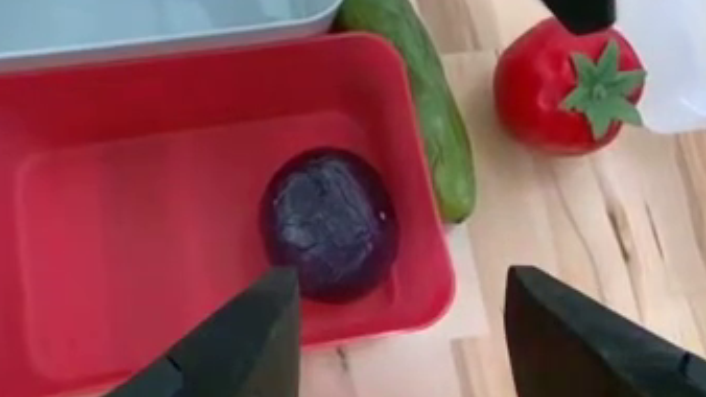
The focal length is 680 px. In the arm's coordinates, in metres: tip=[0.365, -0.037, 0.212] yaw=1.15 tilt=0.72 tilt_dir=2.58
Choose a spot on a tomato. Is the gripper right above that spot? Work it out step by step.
Tomato: at (562, 80)
Spot straight below the gripper: (307, 385)
Error right in the image ~ 0.108 m
Error up in the image ~ 0.128 m
Image right, in the arm's axes = (cos(yaw), sin(yaw)) = (cos(1.15), sin(1.15)) = (0.408, 0.913)
Image up, in the arm's axes = (-sin(yaw), cos(yaw)) = (-0.913, 0.408)
Move = error right * image right + error up * image up = 0.108 * (0.408, 0.913) + 0.128 * (-0.913, 0.408) = (-0.073, 0.151) m
Target = tip + move = (0.365, -0.037) + (-0.073, 0.151) = (0.292, 0.114) m
Distance to move = sqrt((-0.073)**2 + 0.151**2) = 0.168 m
Lined up (within 0.02 m)? 0.168 >= 0.02, so no
